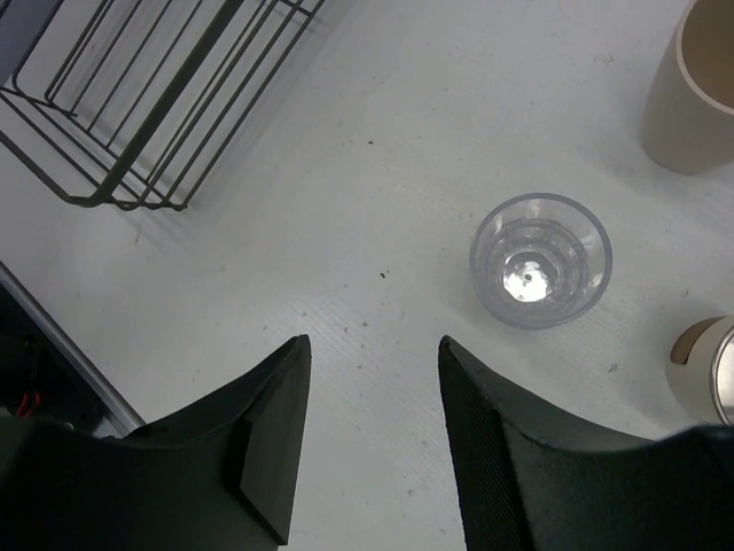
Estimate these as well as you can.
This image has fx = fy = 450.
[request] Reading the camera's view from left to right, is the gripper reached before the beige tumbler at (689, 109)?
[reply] yes
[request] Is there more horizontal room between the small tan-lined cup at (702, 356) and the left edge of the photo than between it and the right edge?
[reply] yes
